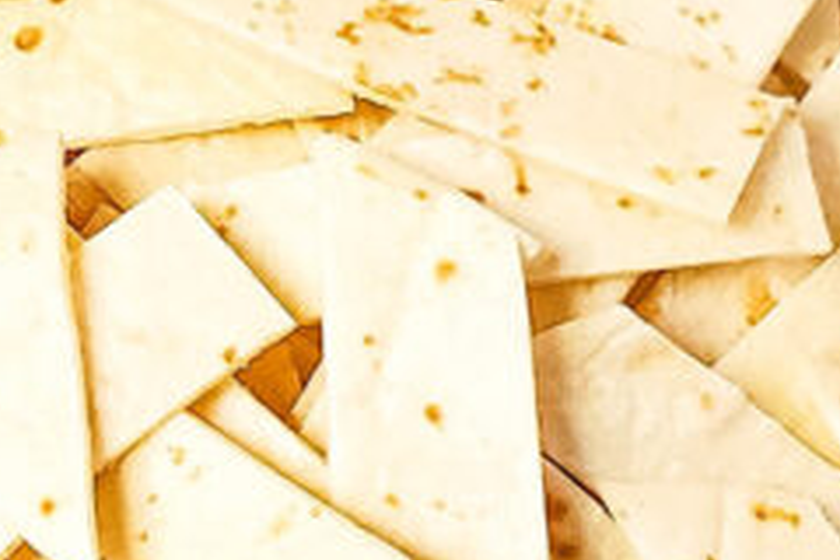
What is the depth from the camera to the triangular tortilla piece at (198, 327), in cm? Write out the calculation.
Opposite edges: (97, 464), (292, 317)
Real size across the view ≈ 3.0 cm
Apparent size = √((292 − 97)² + (464 − 317)²) = 244 px
Focal length ≈ 4670 px
Depth = focal length × real size / apparent size = 4670 × 3.0 / 244 = 57.4 cm
